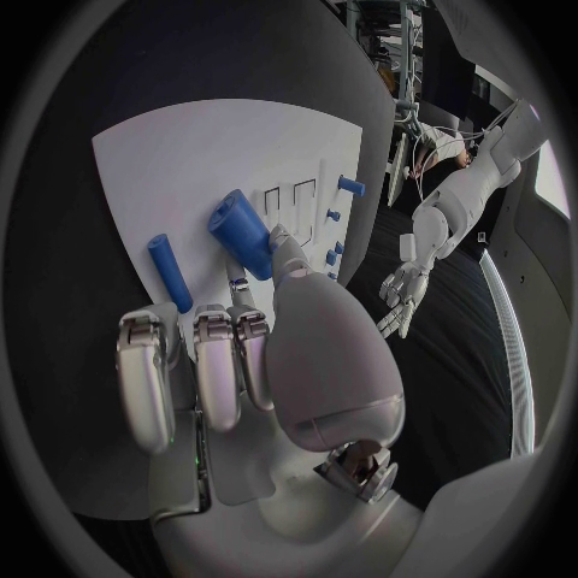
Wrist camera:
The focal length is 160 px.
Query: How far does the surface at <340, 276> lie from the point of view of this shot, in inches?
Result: The depth is 20.0 in.
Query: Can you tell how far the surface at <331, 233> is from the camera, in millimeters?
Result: Depth: 298 mm.
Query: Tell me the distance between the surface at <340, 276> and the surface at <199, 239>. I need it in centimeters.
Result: roughly 46.2 cm
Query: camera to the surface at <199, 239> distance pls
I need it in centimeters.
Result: Looks like 11.7 cm.
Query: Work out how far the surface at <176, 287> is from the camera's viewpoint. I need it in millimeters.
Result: Around 101 mm.
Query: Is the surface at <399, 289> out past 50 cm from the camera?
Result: no
